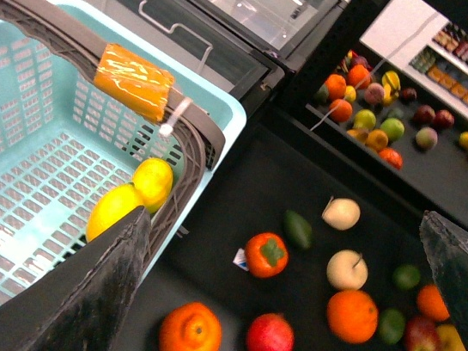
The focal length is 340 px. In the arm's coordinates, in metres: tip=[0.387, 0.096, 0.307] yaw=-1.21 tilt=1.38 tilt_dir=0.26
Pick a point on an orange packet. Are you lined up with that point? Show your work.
Orange packet: pixel (134, 81)
Where the gripper would land if lowered straight down: below the image
Offset right in the image ≈ -0.061 m
Offset up in the image ≈ 0.121 m
Image right, in the arm's axes = (cos(yaw), sin(yaw)) = (cos(-1.21), sin(-1.21)) = (0.353, -0.936)
Image up, in the arm's axes = (-sin(yaw), cos(yaw)) = (0.936, 0.353)
Move = offset right × image right + offset up × image up = -0.061 × (0.353, -0.936) + 0.121 × (0.936, 0.353) = (0.092, 0.100) m
New position = tip + move = (0.387, 0.096) + (0.092, 0.100) = (0.479, 0.196) m
Length of the move = √(0.092² + 0.100²) = 0.136 m
Lined up (within 0.02 m)? 0.136 ≥ 0.02, so no
